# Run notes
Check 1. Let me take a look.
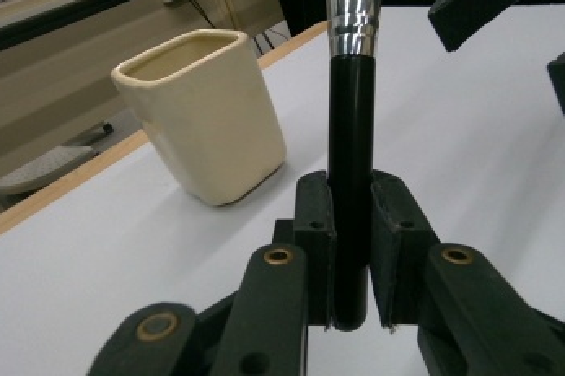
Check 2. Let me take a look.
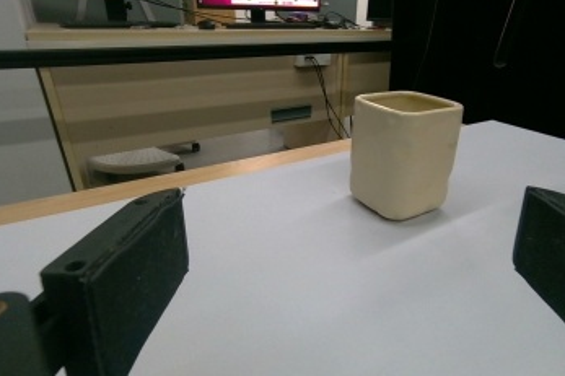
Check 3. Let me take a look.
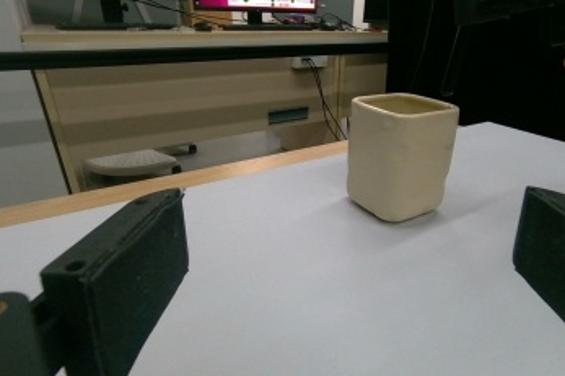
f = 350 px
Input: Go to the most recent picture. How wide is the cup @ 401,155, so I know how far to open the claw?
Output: 0.094 m
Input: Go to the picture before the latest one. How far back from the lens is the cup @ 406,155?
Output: 0.303 m
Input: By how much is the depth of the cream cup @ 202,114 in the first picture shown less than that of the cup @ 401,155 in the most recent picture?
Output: 0.080 m
